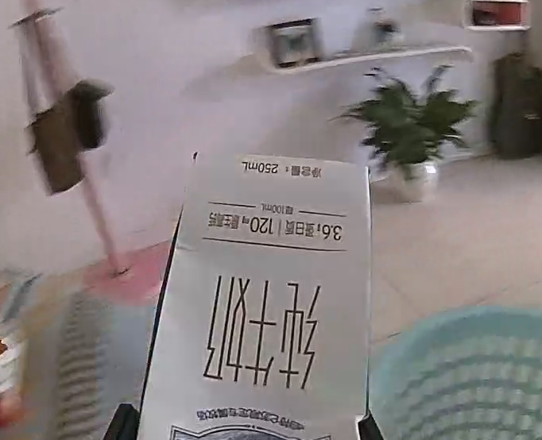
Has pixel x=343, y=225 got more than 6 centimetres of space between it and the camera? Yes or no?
yes

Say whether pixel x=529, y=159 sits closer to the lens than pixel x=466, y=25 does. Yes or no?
no

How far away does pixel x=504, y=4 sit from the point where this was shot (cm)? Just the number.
187

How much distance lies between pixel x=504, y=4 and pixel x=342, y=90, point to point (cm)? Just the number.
89

